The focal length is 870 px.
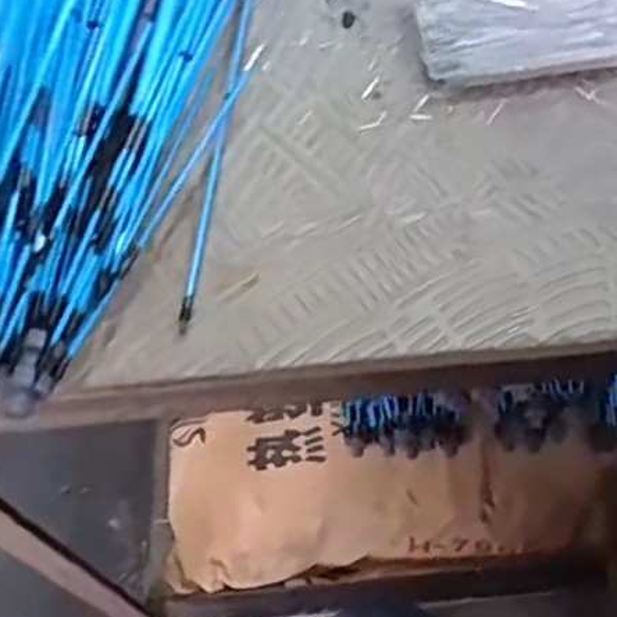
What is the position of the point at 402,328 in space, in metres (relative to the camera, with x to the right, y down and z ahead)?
(0.045, 0.010, 0.414)

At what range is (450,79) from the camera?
481mm

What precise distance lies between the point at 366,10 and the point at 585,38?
13.1cm

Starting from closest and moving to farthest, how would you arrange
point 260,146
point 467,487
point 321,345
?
point 321,345 < point 260,146 < point 467,487

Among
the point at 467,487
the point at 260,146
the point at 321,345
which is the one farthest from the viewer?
the point at 467,487

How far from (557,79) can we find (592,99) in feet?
0.075

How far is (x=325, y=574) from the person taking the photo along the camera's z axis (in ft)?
3.486

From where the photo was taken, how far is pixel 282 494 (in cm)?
97.3

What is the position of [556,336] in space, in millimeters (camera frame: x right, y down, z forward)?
(117, 13, 402)

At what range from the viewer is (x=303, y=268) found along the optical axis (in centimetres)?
43.7

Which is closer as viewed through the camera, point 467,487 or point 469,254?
point 469,254

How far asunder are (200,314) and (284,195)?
82 millimetres

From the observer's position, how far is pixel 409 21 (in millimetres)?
506

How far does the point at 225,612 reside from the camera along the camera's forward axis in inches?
38.42

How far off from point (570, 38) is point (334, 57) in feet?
0.439

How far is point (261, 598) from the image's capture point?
0.983 metres

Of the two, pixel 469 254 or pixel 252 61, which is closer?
pixel 469 254

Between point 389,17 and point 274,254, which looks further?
point 389,17

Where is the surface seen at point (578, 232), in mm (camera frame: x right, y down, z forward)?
(136, -38, 429)

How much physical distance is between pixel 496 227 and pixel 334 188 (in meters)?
0.088

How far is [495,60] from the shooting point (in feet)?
1.568

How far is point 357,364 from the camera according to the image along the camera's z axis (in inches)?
16.08

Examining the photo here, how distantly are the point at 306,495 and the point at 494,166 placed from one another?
0.595 meters
